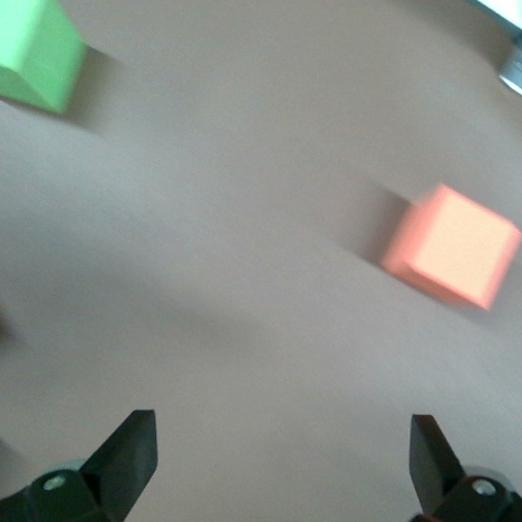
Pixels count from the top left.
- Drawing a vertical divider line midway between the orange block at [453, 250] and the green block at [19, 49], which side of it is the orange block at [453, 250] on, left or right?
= right
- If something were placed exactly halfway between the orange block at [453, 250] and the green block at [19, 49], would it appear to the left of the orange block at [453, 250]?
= yes
